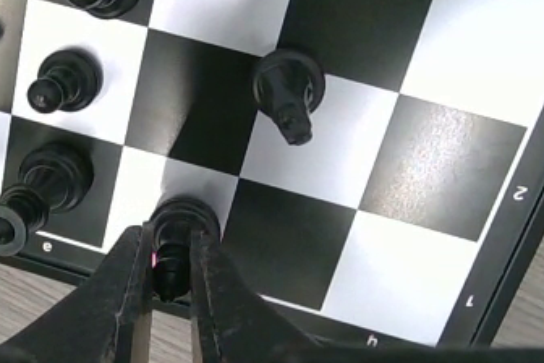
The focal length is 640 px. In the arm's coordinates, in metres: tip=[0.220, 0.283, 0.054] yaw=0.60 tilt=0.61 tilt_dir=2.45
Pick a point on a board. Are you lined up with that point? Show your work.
Board: at (468, 7)
Where the gripper would land if lowered straight down: (173, 244)
Gap right in the image ≈ 0.064 m
Gap up in the image ≈ 0.055 m
Image right, in the arm's axes = (cos(yaw), sin(yaw)) = (cos(0.60), sin(0.60)) = (0.825, 0.565)
Image up, in the arm's axes = (-sin(yaw), cos(yaw)) = (-0.565, 0.825)
Move = gap right * image right + gap up * image up = 0.064 * (0.825, 0.565) + 0.055 * (-0.565, 0.825) = (0.022, 0.082) m
Target = tip + move = (0.220, 0.283) + (0.022, 0.082) = (0.242, 0.365) m
Length of the move = sqrt(0.022^2 + 0.082^2) = 0.085 m
Lined up (within 0.02 m)? 0.085 >= 0.02, so no
